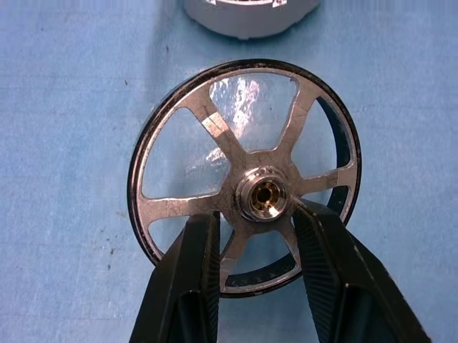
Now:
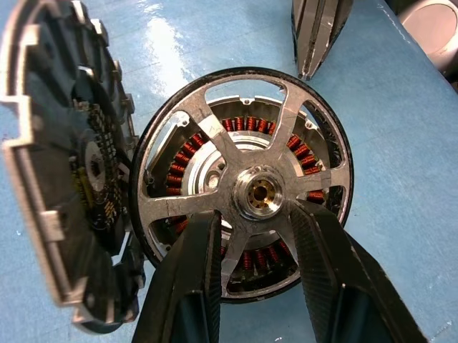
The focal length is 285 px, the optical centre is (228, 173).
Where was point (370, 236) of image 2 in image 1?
[342, 30]
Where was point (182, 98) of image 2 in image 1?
moved
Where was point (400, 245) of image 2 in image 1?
[365, 44]
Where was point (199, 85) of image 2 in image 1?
moved
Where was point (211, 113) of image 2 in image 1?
moved
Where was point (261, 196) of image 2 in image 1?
moved
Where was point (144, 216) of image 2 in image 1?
moved
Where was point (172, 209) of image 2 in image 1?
moved
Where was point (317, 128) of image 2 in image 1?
moved
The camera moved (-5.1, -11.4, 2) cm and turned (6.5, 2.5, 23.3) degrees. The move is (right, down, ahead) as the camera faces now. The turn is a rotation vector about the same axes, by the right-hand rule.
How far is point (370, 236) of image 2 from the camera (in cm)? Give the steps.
Match in image 1: (342, 30)
Lens distortion: small
With the camera's turn undone = (342, 30) rotated by (-6.5, -2.5, -23.3) degrees = (267, 41)
Disparity in y = 41 - 236 = -195 px
Pixels from centre = 41 - 173 = -132 px
Depth = (focal length * move down - pixels from centre * move ahead) / disparity = (285 * (-11.4) - (-132) * 2) / (-195) = (-3249 - (-264)) / (-195) = -2985 / (-195) = 15.3 cm
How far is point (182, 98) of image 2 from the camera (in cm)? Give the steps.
Match in image 1: it moved, so can't triangulate
Depth by eye ≈ 9.1 cm
